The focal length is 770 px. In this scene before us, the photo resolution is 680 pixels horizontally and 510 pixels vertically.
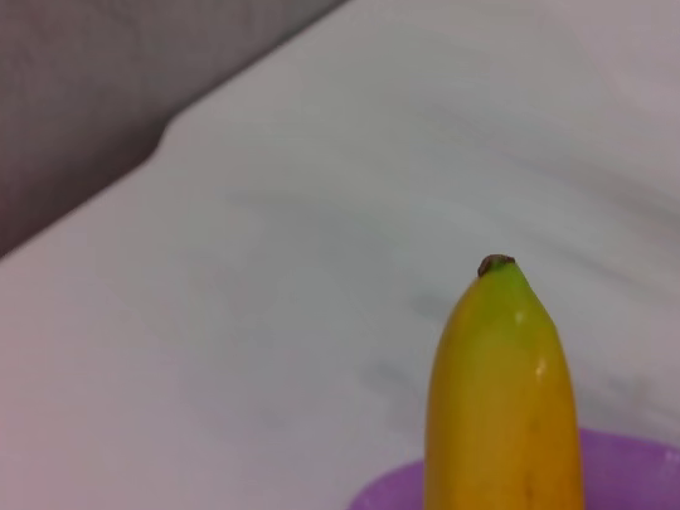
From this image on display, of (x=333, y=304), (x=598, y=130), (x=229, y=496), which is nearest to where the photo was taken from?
(x=229, y=496)

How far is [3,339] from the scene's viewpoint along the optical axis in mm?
485

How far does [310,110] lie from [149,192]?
5.86 inches

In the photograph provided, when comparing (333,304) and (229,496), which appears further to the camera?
(333,304)

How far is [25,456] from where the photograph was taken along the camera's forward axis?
428mm

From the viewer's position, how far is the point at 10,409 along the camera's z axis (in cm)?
45.0

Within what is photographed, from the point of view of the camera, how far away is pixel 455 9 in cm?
71.8

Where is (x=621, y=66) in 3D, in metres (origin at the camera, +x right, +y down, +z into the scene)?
(0.231, -0.156, 0.643)

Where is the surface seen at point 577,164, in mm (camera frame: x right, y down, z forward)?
(172, -66, 564)

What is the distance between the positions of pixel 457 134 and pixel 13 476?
0.39 metres

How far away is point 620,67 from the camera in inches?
25.31

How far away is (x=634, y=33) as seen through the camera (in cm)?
67.5

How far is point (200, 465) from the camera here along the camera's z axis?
420mm

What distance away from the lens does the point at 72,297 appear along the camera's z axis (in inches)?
19.90

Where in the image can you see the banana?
[503, 436]

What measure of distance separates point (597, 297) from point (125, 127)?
377mm

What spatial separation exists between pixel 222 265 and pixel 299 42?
0.889ft
